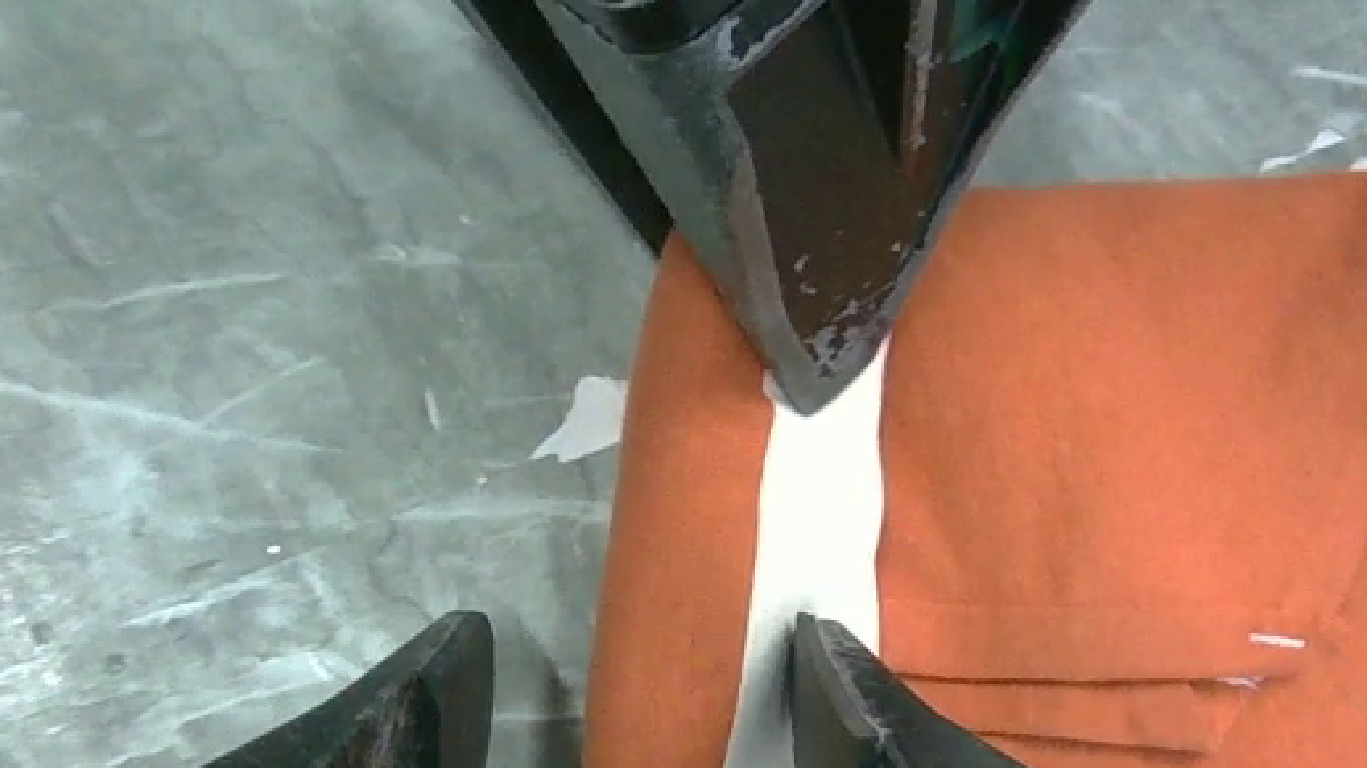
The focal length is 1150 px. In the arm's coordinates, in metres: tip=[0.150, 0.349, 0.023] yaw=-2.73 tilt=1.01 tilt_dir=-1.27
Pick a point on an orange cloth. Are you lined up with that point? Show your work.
Orange cloth: at (1328, 534)
Where the gripper would land if lowered straight down: (641, 645)
Gap right in the image ≈ 0.108 m
Gap up in the image ≈ 0.016 m
Image right, in the arm's axes = (cos(yaw), sin(yaw)) = (cos(-2.73), sin(-2.73)) = (-0.916, -0.400)
Image up, in the arm's axes = (-sin(yaw), cos(yaw)) = (0.400, -0.916)
Move = gap right × image right + gap up × image up = 0.108 × (-0.916, -0.400) + 0.016 × (0.400, -0.916) = (-0.093, -0.058) m
Goal = tip + move = (0.150, 0.349) + (-0.093, -0.058) = (0.057, 0.291) m
Length of the move = √((-0.093)² + (-0.058)²) = 0.110 m
Lined up (within 0.02 m)? 0.110 ≥ 0.02, so no
